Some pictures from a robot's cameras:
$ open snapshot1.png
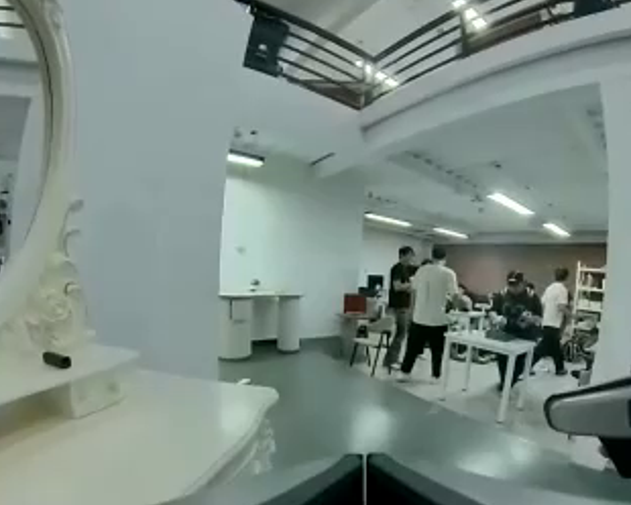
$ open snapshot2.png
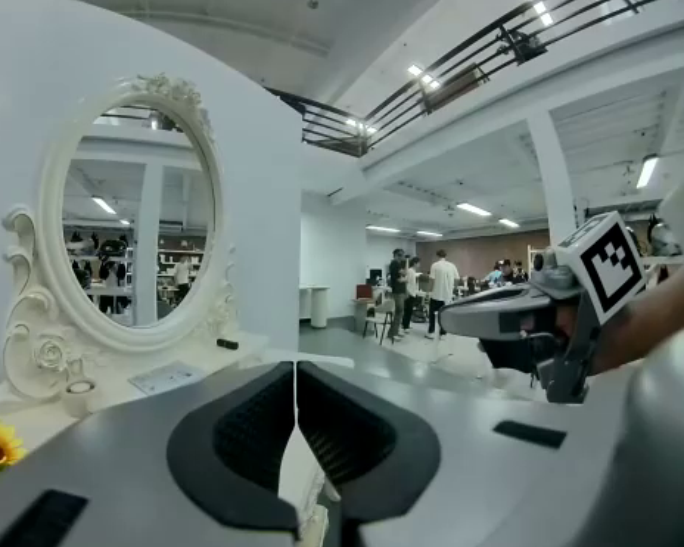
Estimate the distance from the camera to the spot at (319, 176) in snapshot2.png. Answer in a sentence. The spot at (319, 176) in snapshot2.png sits 3.30 m from the camera.
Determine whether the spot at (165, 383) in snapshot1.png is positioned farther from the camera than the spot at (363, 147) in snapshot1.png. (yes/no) No
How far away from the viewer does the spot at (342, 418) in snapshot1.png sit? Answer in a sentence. The camera is separated from the spot at (342, 418) in snapshot1.png by 2.07 m.
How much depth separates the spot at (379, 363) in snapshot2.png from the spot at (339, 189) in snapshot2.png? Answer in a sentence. The additional distance from the camera to the spot at (339, 189) in snapshot2.png, beyond the spot at (379, 363) in snapshot2.png, is 1.36 m.
